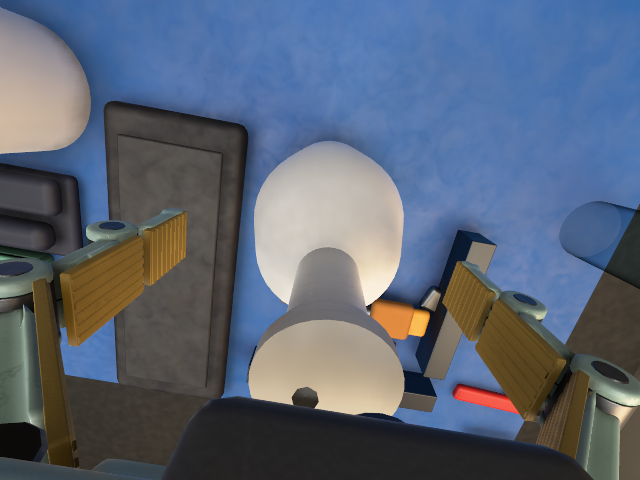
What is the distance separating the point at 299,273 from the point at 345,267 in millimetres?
26

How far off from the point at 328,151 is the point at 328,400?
0.688 ft

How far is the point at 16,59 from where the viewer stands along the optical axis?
0.368m

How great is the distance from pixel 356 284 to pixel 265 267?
0.305ft

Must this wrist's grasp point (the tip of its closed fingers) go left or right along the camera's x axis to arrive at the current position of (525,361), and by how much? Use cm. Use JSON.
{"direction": "right", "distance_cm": 8.7}

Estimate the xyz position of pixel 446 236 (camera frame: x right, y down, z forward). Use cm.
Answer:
(22.1, -0.6, 53.9)

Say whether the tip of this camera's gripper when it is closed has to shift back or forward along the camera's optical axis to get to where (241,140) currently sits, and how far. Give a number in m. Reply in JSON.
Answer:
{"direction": "forward", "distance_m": 0.262}

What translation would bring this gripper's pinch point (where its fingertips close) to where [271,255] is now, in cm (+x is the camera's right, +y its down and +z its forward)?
(-3.4, -0.1, 1.2)

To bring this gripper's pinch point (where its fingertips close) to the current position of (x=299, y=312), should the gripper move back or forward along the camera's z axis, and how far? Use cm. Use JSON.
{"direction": "back", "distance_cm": 9.6}

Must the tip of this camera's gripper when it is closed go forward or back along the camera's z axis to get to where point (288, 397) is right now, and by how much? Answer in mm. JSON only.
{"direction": "back", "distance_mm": 92}

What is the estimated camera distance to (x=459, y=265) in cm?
19.7

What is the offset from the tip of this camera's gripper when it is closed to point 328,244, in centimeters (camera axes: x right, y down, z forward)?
(0.5, -0.9, -1.5)

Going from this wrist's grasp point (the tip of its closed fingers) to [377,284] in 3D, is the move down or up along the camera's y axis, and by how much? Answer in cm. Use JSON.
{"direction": "down", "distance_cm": 2.0}

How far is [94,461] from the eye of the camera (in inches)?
70.78

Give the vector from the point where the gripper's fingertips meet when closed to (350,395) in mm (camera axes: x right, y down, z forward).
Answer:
(11, 45, -93)

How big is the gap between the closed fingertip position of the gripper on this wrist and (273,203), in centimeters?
5.4

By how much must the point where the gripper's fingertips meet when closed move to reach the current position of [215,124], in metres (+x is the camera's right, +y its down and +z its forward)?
(-0.156, -0.184, 0.255)

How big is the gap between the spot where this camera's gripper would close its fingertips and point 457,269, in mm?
89

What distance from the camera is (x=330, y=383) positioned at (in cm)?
11.0

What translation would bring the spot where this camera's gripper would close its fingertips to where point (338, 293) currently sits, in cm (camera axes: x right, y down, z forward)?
(0.8, 1.2, -6.9)
